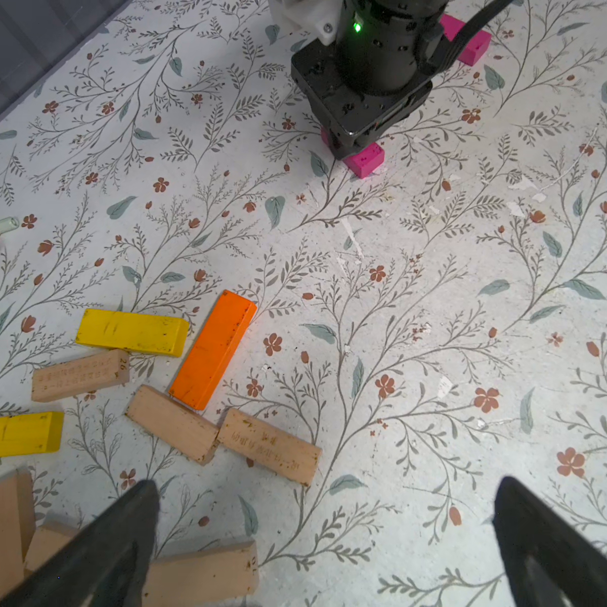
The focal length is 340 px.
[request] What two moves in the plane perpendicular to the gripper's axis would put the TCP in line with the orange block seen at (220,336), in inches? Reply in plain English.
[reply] In the tool frame, pointing the fingers straight at the orange block seen at (220,336) calls for a shift of 3.2 in left and 2.3 in down.
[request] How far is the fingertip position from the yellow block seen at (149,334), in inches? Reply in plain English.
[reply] From the fingertips, the distance to the yellow block seen at (149,334) comes to 9.2 in.
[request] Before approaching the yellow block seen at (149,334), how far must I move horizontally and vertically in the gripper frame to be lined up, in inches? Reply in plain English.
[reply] In the tool frame, pointing the fingers straight at the yellow block seen at (149,334) calls for a shift of 5.6 in left and 2.4 in down.
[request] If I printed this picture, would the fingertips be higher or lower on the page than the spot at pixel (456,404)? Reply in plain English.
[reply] The fingertips are lower in the picture.
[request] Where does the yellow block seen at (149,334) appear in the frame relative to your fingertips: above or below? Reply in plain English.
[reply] The yellow block seen at (149,334) appears above the fingertips in the frame.
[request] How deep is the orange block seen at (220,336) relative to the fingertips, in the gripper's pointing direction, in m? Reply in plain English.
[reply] For the fingertips to be even with the orange block seen at (220,336), the arm must advance 0.170 m.
